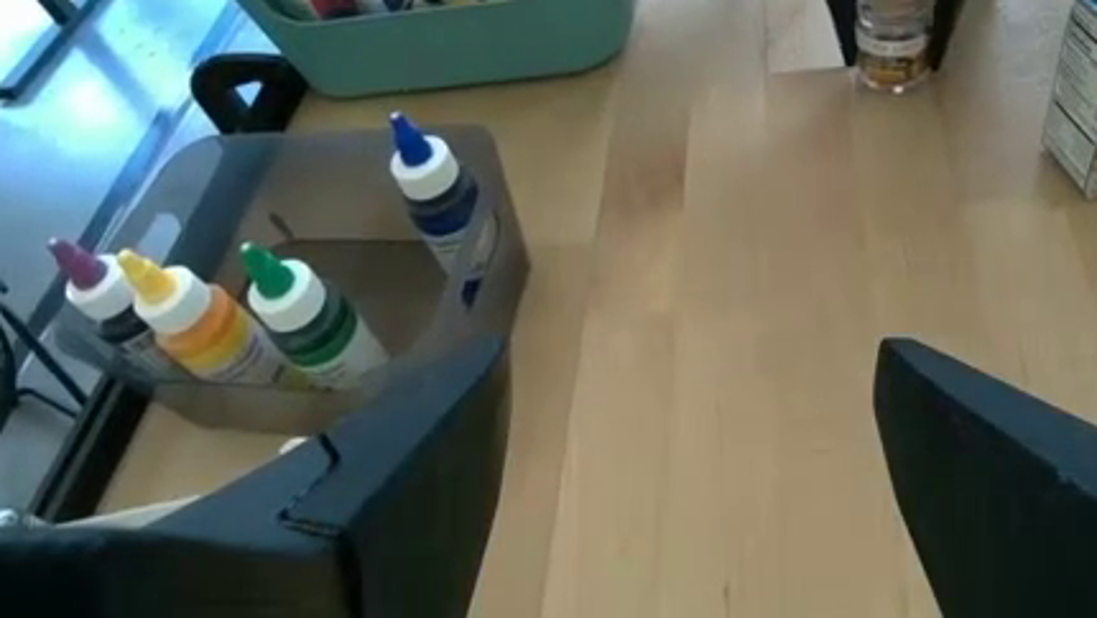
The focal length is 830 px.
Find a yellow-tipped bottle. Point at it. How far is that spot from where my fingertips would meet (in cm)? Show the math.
Where the fingertips would meet: at (690, 372), depth ≈ 11.0 cm
Yellow-tipped bottle: at (207, 333), depth ≈ 36.2 cm
Forward = object depth − fingertip depth = 36.2 − 11.0 = 25.2 cm
Right of the fingertips ≈ -18.9 cm
Down from the fingertips ≈ 2.7 cm
Straight-line distance = √(forward² + right² + down²) = √(25.2² + (-18.9)² + 2.7²) = 31.6 cm
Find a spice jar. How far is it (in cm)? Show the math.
Pixel: (894, 6)
Edge pixels: (857, 30), (926, 32)
Size in the image = √((926 − 857)² + (32 − 30)²) = 69 px
True size ≈ 3.6 cm
Depth = focal length × true size ÷ size in the image = 830 × 3.6 ÷ 69 = 43.3 cm
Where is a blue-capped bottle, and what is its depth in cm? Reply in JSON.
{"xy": [434, 182], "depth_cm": 37.4}
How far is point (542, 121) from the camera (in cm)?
52.6
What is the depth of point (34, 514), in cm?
39.2
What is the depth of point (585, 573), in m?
0.34
